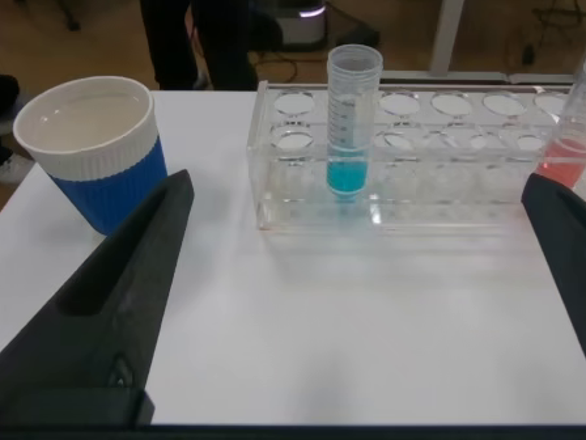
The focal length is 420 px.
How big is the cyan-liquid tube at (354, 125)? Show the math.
Actual size: about 9.9 cm
Edge pixels: (354, 45), (354, 197)
Size in the image = 197 - 45 = 152 px
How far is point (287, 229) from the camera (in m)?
0.31
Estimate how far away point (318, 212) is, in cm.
30.6
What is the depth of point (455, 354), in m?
0.25
